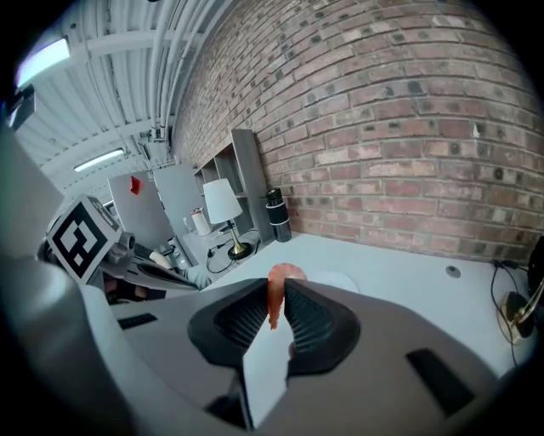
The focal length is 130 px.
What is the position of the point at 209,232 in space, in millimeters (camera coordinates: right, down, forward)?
(-573, 151, 1043)

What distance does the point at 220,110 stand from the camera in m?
0.723

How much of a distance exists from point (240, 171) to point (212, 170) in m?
0.551

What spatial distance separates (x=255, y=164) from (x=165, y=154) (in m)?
3.968

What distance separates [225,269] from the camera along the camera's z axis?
540mm

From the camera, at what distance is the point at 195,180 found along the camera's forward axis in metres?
1.442

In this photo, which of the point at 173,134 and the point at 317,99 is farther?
the point at 173,134

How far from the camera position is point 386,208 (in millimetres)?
346

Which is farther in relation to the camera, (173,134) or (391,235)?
(173,134)

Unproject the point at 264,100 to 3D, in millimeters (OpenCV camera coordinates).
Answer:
(-50, -539, 482)

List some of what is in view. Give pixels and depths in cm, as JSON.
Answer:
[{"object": "shrimp", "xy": [279, 278], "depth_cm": 11.5}]

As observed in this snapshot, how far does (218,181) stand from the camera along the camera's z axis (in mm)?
506

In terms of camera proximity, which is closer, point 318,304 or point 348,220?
point 318,304

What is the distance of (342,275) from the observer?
33.6cm

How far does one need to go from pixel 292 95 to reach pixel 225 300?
62.4 cm

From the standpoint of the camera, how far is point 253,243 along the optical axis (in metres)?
0.715

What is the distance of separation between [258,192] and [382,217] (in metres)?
0.549

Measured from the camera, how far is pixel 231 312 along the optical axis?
59 mm
